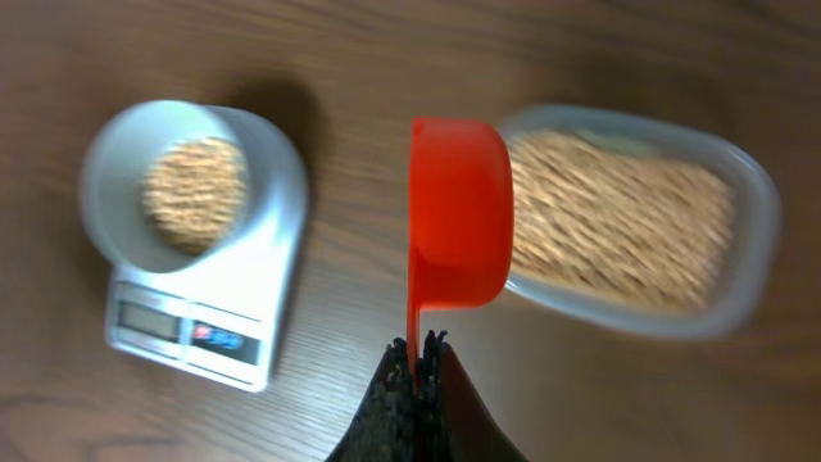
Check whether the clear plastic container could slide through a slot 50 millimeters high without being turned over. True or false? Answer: false
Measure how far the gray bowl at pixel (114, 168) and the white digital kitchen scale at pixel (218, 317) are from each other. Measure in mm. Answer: 136 millimeters
